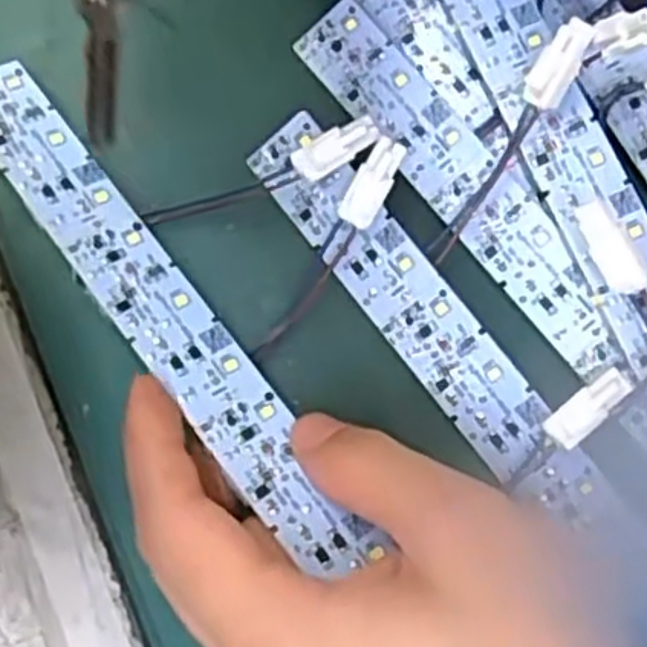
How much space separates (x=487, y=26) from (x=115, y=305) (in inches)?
5.30

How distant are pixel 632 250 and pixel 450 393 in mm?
66

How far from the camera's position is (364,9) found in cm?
29.0

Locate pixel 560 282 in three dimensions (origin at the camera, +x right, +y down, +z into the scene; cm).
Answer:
(7.0, -1.2, 27.6)

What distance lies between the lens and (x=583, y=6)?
0.29 metres

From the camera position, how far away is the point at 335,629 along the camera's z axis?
0.688 ft

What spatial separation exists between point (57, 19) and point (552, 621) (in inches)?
9.19

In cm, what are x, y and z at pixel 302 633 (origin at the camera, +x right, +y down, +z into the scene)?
(-0.4, 6.6, 21.1)

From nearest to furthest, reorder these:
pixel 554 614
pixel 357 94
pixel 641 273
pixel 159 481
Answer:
1. pixel 554 614
2. pixel 159 481
3. pixel 641 273
4. pixel 357 94

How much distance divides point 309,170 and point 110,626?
13.7cm

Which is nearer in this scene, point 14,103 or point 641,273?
point 641,273

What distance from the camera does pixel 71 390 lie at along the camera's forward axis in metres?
0.29

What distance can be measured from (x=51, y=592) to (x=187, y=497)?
7.3cm

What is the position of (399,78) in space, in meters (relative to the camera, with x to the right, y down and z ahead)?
(0.023, -0.075, 0.286)

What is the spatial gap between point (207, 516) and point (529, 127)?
139 mm

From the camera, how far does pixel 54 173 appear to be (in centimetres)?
28.6

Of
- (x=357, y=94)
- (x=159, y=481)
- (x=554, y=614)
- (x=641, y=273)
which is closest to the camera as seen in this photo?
(x=554, y=614)

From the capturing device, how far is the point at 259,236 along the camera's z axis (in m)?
0.30

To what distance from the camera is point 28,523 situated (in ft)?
0.92

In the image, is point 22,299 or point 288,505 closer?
point 288,505

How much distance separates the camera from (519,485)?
271mm

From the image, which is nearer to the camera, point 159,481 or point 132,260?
point 159,481

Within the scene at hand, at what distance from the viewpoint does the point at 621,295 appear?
10.30 inches
